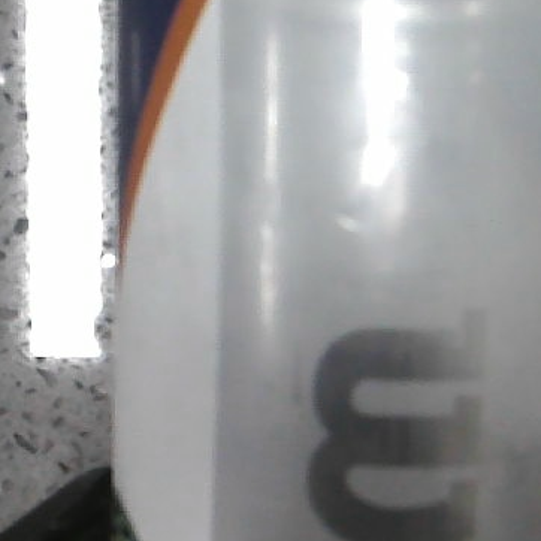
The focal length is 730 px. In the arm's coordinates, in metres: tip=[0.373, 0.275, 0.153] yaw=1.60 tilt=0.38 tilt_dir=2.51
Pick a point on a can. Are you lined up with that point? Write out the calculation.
Can: at (389, 241)
Going straight down, the gripper lands at: (384, 511)
Gap right in the image ≈ -0.010 m
Gap up in the image ≈ 0.041 m
Image right, in the arm's axes = (cos(yaw), sin(yaw)) = (cos(1.60), sin(1.60)) = (-0.029, 1.000)
Image up, in the arm's axes = (-sin(yaw), cos(yaw)) = (-1.000, -0.029)
Move = gap right × image right + gap up × image up = -0.010 × (-0.029, 1.000) + 0.041 × (-1.000, -0.029) = (-0.041, -0.011) m
Goal = tip + move = (0.373, 0.275) + (-0.041, -0.011) = (0.332, 0.264) m
Length of the move = √((-0.041)² + (-0.011)²) = 0.042 m
Lined up (within 0.02 m)? 0.042 ≥ 0.02, so no
